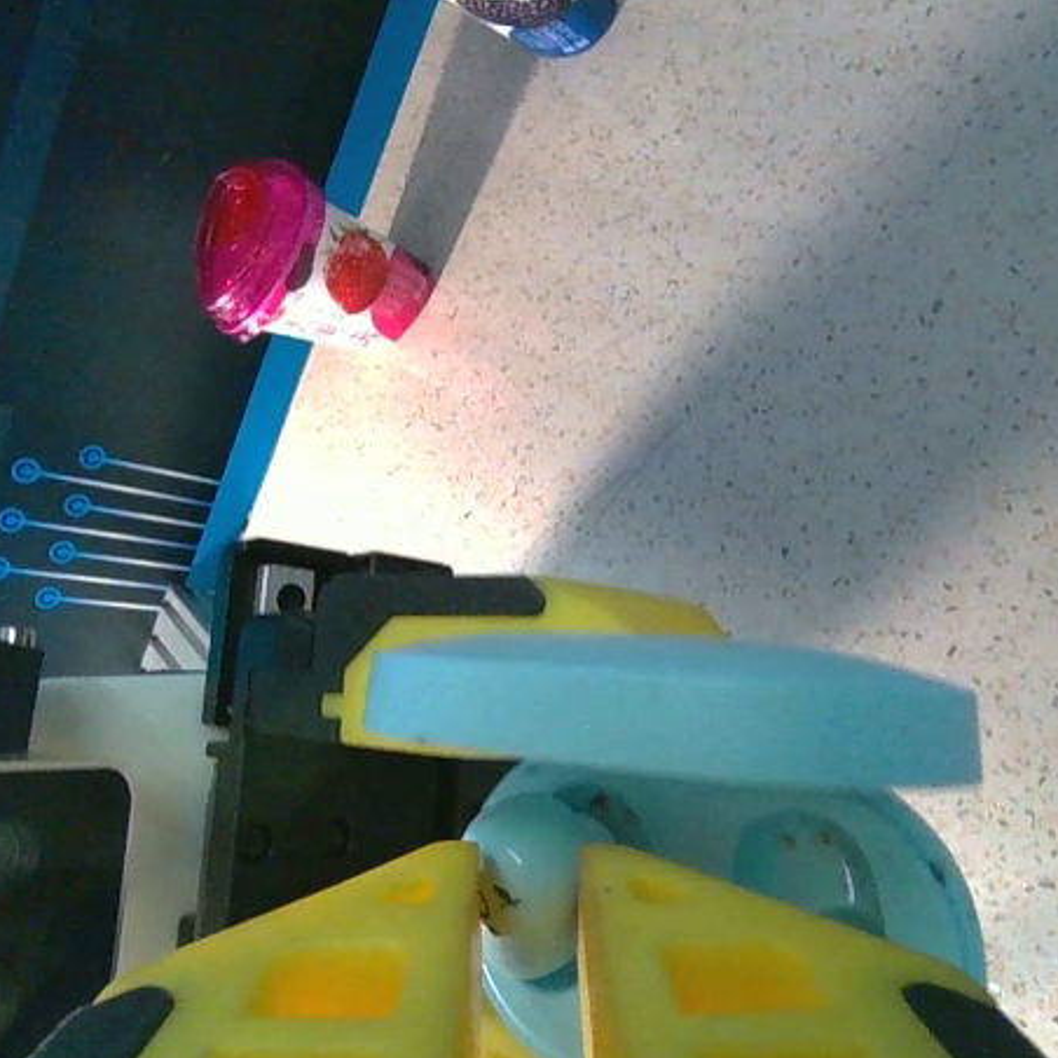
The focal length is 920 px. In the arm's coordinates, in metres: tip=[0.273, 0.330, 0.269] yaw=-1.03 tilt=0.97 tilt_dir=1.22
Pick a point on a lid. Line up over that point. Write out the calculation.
Lid: at (668, 712)
Spot straight below the gripper: (531, 890)
Gap right in the image ≈ 0.027 m
Gap up in the image ≈ 0.015 m
Image right, in the arm's axes = (cos(yaw), sin(yaw)) = (cos(-1.03), sin(-1.03)) = (0.515, -0.857)
Image up, in the arm's axes = (-sin(yaw), cos(yaw)) = (0.857, 0.515)
Move = gap right × image right + gap up × image up = 0.027 × (0.515, -0.857) + 0.015 × (0.857, 0.515) = (0.027, -0.015) m
Target = tip + move = (0.273, 0.330) + (0.027, -0.015) = (0.300, 0.315) m
Length of the move = √(0.027² + (-0.015)²) = 0.031 m
Lined up before the move (within 0.02 m)? 0.031 ≥ 0.02, so no
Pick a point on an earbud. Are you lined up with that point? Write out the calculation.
Earbud: at (525, 907)
Spot straight below the gripper: (531, 890)
Gap right in the image ≈ 0.000 m
Gap up in the image ≈ -0.001 m
Image right, in the arm's axes = (cos(yaw), sin(yaw)) = (cos(-1.03), sin(-1.03)) = (0.515, -0.857)
Image up, in the arm's axes = (-sin(yaw), cos(yaw)) = (0.857, 0.515)
Move = gap right × image right + gap up × image up = 0.000 × (0.515, -0.857) + (-0.001) × (0.857, 0.515) = (-0.001, -0.001) m
Target = tip + move = (0.273, 0.330) + (-0.001, -0.001) = (0.272, 0.329) m
Length of the move = √((-0.001)² + (-0.001)²) = 0.001 m
Lined up (within 0.02 m)? 0.001 < 0.02, so yes
